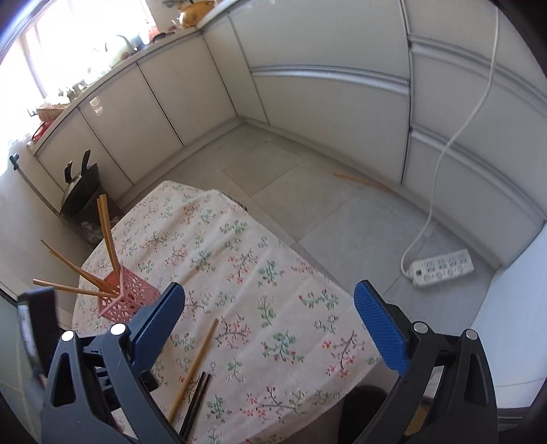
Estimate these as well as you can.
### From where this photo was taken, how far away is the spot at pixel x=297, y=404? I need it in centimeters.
18.0

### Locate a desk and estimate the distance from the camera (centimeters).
x=239, y=245, 35.3 cm

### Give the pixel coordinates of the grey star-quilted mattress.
Not visible.

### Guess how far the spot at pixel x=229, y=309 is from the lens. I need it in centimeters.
28.6

